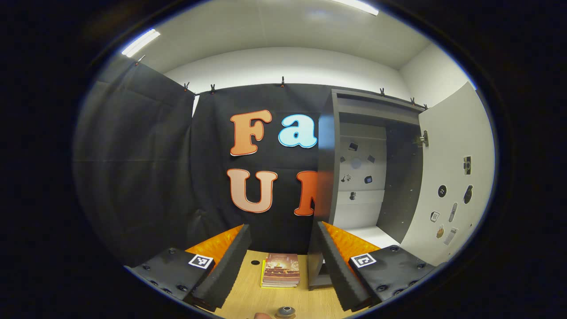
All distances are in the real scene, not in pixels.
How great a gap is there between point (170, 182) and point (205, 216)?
39.2 cm

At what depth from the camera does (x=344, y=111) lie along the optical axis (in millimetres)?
371

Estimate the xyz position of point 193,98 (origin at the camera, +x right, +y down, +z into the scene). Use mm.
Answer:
(-688, -551, 845)

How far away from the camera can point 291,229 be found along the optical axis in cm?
79.5

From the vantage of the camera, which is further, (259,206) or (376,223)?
(259,206)

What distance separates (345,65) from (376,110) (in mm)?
1190

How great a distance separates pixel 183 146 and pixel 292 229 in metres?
0.940

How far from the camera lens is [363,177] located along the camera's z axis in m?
0.613

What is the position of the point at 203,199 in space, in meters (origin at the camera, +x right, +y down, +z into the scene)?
(-0.562, 0.311, 0.860)

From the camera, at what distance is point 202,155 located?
0.876 metres

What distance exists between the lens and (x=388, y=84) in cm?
96.3

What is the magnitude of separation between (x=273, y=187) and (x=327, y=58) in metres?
1.506

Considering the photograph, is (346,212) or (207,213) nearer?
(346,212)

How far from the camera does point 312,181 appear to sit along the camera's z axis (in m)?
0.787

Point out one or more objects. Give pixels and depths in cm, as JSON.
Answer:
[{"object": "white floor", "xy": [367, 232], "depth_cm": 52.2}, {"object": "dark grey open cabinet", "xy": [367, 168], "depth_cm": 61.3}]

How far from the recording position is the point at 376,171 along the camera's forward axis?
605mm

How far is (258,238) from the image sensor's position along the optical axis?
0.834 meters
